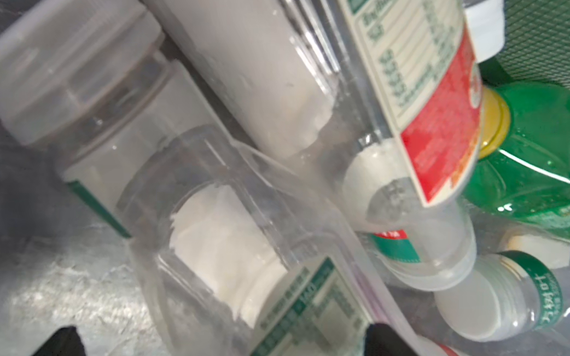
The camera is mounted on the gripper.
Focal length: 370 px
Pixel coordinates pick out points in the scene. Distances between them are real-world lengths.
how far the spot at column 23, row 290 from the spot at column 567, row 176 Answer: From the spot at column 23, row 290 to the spot at column 567, row 176 it is 21.5 centimeters.
How far does the camera sit from the spot at column 279, row 116? Answer: In camera coordinates, the spot at column 279, row 116 has a depth of 9.2 centimeters.
Estimate the camera's range to the spot at column 34, row 225. Answer: The photo places the spot at column 34, row 225 at a depth of 10.4 centimeters.
Is the spot at column 9, row 150 less than 4.3 centimeters out from the lens? (yes/no) Answer: no
Is the spot at column 567, row 176 nearer to the camera than the spot at column 324, row 279, or the other way round? Answer: When the spot at column 324, row 279 and the spot at column 567, row 176 are compared by distance to the camera, the closer is the spot at column 324, row 279.
Checking: how far is the spot at column 23, row 290 from my camera right now? Answer: Looking through the camera, the spot at column 23, row 290 is about 10.7 centimeters away.
For this image, is the spot at column 364, row 321 less than 20 centimeters away from the camera? (yes/no) Answer: yes
